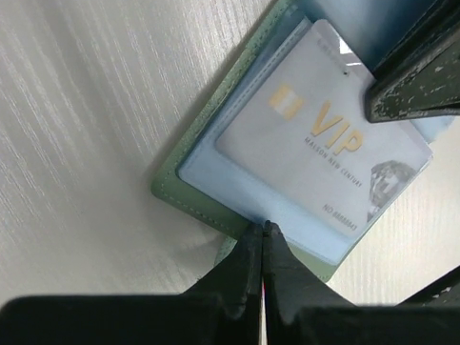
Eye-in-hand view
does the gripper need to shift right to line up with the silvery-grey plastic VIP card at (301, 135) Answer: yes
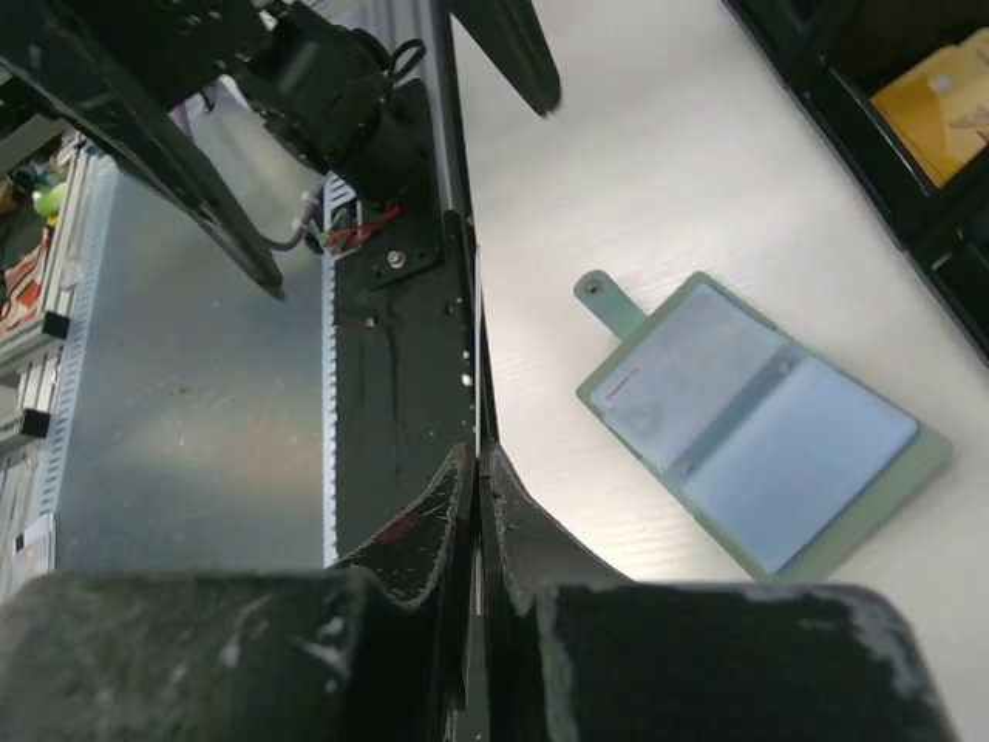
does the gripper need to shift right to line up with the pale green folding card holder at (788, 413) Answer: yes
